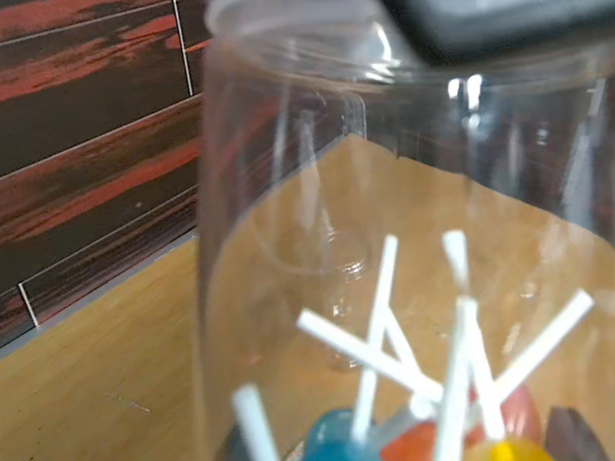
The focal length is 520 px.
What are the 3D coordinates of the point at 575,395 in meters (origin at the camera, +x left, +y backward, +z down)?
(-0.034, -0.064, 0.019)

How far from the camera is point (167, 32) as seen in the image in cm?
59.6

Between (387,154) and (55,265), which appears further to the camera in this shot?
(55,265)

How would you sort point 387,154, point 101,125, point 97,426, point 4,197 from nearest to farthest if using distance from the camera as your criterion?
point 387,154 → point 97,426 → point 4,197 → point 101,125

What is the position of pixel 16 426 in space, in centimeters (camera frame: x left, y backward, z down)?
(23.5, -50.8, 14.6)

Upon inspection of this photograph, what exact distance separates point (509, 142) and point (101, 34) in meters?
0.563

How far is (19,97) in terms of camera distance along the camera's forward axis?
0.512 m

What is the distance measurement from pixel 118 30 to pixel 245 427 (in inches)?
22.18

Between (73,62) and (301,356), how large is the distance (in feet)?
1.791

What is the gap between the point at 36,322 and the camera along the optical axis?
2.031 feet

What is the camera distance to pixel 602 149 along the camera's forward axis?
63 mm

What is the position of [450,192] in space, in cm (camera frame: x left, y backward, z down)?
(-1.8, -6.4, -0.5)

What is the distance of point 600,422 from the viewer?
6.3 cm

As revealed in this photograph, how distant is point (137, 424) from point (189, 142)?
31.0 cm

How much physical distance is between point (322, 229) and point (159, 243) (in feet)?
2.086

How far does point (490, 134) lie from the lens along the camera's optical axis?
6.1cm

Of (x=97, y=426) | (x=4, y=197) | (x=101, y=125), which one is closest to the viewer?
(x=97, y=426)

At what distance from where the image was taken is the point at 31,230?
0.571 meters

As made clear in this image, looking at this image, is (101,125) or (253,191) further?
(101,125)

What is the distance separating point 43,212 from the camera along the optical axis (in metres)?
0.571

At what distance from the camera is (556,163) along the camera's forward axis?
0.205 ft
